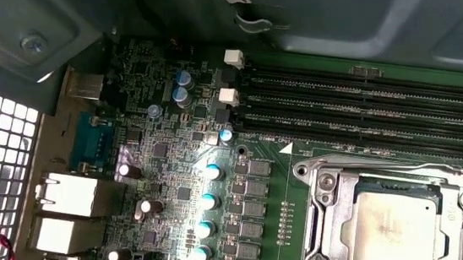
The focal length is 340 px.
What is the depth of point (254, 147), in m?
0.176
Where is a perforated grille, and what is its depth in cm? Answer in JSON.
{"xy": [18, 118], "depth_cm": 13.3}
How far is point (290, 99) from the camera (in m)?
0.177
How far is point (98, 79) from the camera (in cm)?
15.8
